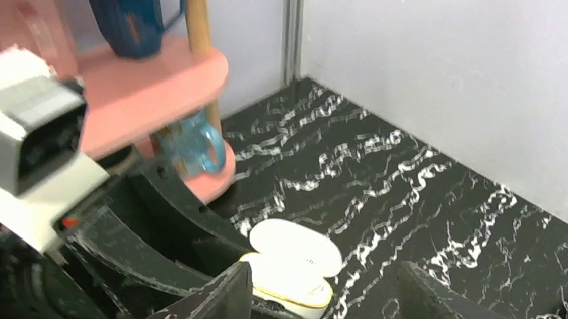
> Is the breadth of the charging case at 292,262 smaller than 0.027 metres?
no
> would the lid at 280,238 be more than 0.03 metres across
no
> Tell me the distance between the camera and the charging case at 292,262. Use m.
0.216 metres
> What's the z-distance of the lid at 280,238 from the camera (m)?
0.218 metres
